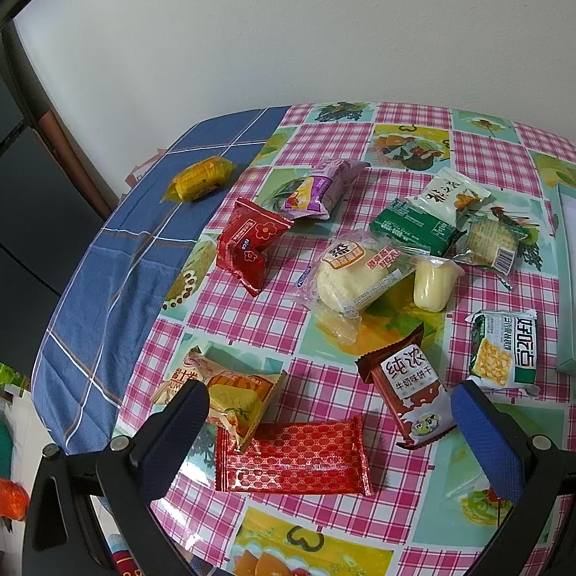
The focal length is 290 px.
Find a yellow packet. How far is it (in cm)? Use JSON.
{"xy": [201, 179], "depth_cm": 33.8}
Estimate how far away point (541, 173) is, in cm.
28.7
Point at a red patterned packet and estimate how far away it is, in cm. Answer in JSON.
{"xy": [291, 460], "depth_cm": 18.0}
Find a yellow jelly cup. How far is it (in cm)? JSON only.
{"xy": [433, 286], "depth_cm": 21.1}
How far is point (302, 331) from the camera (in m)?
0.242
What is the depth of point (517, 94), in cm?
31.5
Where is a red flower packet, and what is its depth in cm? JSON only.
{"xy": [247, 244], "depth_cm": 24.6}
